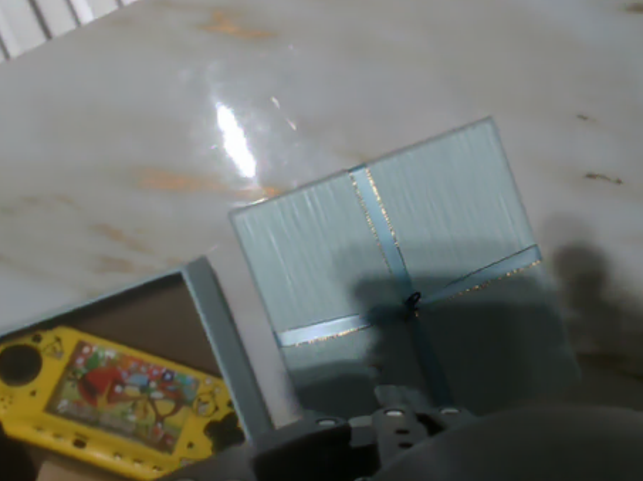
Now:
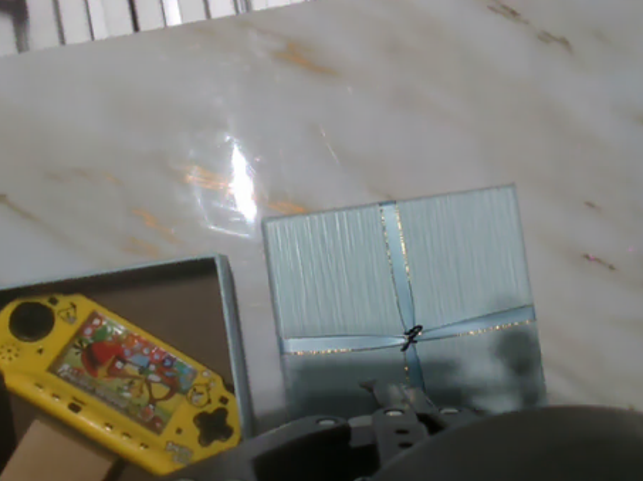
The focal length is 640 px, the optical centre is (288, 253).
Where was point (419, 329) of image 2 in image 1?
[418, 296]
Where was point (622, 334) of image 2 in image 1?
[639, 250]
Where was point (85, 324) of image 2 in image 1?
[75, 355]
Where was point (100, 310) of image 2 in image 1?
[86, 337]
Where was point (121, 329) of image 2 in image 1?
[113, 352]
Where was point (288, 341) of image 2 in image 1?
[284, 334]
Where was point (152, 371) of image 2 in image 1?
[154, 388]
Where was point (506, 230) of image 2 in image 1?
[491, 170]
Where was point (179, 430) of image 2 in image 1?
[191, 444]
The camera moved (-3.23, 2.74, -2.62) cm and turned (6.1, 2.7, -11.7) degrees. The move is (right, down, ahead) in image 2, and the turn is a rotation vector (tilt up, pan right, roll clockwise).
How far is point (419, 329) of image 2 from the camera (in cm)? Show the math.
In image 1: (418, 296)
Lens distortion: small
With the camera's turn undone = (418, 296) rotated by (-6.1, -2.7, 11.7) degrees = (370, 387)
Disparity in y = 387 - 329 = 58 px
Pixels from centre = 387 - 253 = 134 px
Depth = (focal length * move down - pixels from centre * move ahead) / disparity = (640 * 2.74 - 134 * (-2.62)) / 58 = (1753.6 - (-351.08)) / 58 = 2104.68 / 58 = 36.3 cm
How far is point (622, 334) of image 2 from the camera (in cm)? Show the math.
In image 1: (639, 250)
Lens distortion: small
With the camera's turn undone = (639, 250) rotated by (-6.1, -2.7, 11.7) degrees = (591, 385)
Disparity in y = 385 - 334 = 51 px
Pixels from centre = 385 - 253 = 132 px
Depth = (focal length * move down - pixels from centre * move ahead) / disparity = (640 * 2.74 - 132 * (-2.62)) / 51 = (1753.6 - (-345.84)) / 51 = 2099.44 / 51 = 41.2 cm
